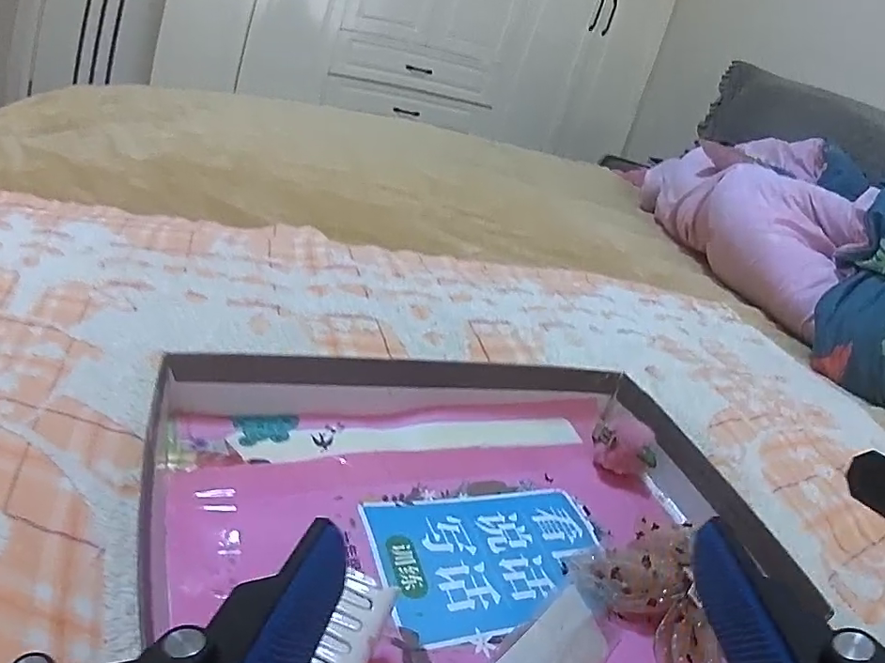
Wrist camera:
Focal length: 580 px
**To slide the shallow box at (156, 501) to the horizontal centre of the photo, which way should it move, right or left?**
right

**Turn this picture upside down. Is the sheer pink bow then on the right or left of the pink book?**
left

**To avoid crossing, the arm entering from the image's right edge should take which object, the fluffy pink pom-pom or the pink book?**
the fluffy pink pom-pom

